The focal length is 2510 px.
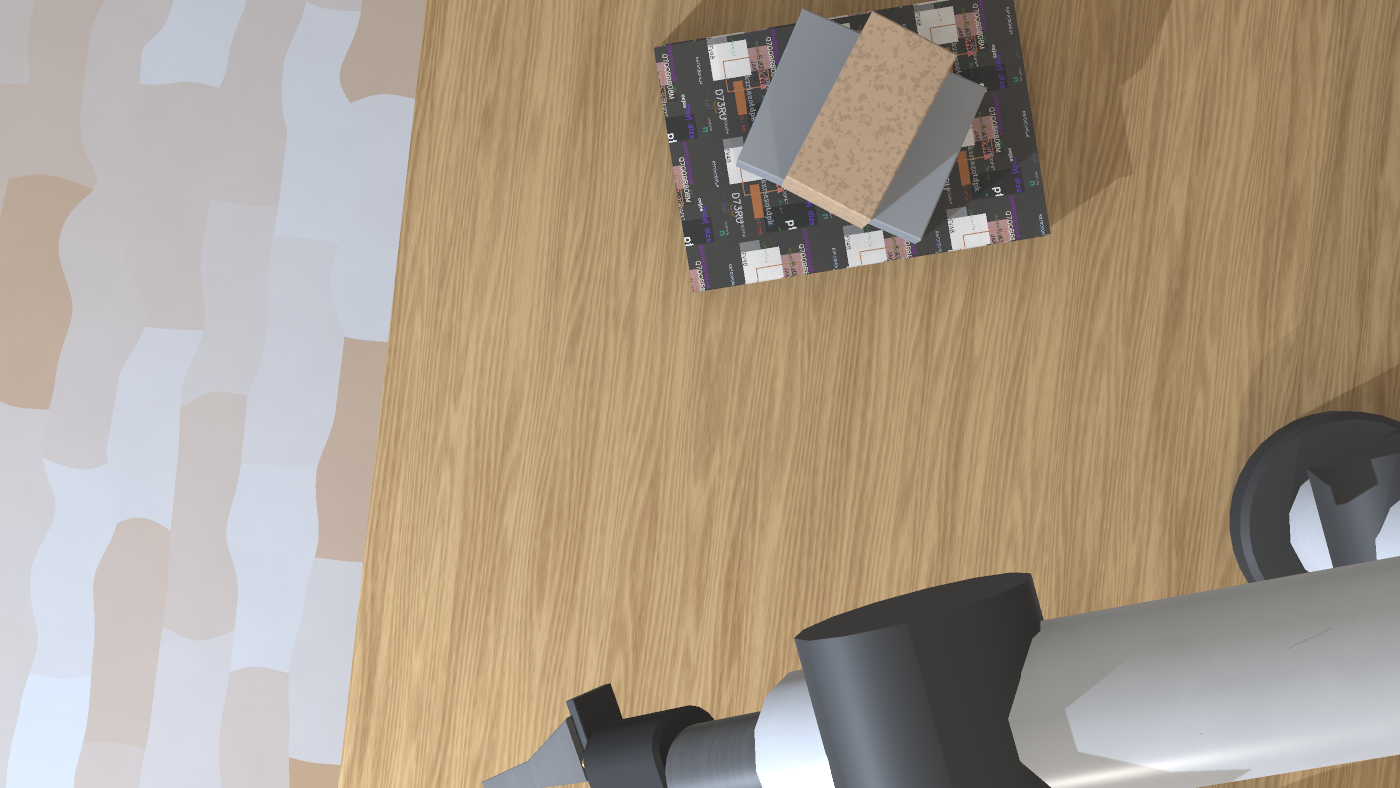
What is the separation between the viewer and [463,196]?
1.358m

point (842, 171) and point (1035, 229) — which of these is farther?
point (1035, 229)

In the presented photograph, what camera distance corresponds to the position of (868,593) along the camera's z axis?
4.465ft

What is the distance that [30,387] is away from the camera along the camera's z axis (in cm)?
206.0

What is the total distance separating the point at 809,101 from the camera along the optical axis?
1296mm

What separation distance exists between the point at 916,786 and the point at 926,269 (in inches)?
20.15

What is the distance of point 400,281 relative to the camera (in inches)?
53.50

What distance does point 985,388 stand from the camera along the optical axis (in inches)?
53.53

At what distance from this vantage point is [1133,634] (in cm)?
89.5

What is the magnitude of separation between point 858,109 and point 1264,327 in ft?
0.932

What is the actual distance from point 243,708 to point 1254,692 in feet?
4.354

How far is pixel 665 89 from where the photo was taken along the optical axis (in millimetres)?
1334

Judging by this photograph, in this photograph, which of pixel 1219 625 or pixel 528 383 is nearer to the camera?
pixel 1219 625

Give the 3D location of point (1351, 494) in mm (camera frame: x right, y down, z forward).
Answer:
(303, 47, 1168)

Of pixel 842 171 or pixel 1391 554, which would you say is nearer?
pixel 1391 554

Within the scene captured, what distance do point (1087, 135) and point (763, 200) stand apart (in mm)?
181

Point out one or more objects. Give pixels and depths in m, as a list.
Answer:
- box [869,120]: 1.225 m

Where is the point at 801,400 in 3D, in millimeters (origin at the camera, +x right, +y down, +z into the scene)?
(55, 4, 1360)
